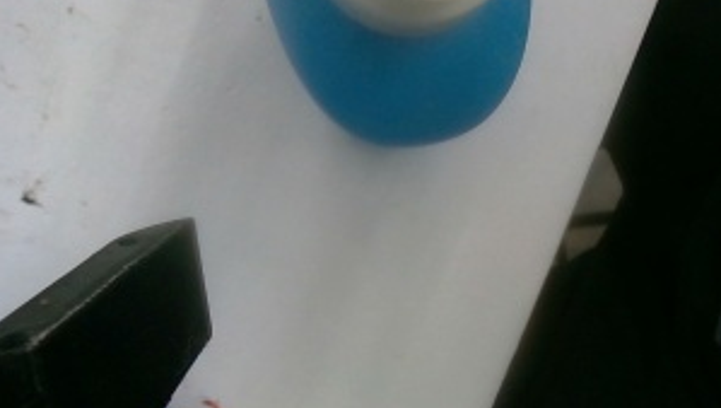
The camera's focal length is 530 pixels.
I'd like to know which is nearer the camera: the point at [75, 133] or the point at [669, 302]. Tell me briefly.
That's the point at [75, 133].
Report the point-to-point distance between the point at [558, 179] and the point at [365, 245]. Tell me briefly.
Estimated: 10.6 cm.
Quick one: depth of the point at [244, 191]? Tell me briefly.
Around 26.5 cm.
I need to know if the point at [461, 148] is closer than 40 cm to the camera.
Yes
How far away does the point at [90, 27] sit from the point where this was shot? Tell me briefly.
Its depth is about 25.4 cm.
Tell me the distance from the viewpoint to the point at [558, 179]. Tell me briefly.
Estimated at 26.6 cm.
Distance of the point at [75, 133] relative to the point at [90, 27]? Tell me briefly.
Close to 4.9 cm.
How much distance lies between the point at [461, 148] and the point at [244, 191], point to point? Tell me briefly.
It's about 11.0 cm.
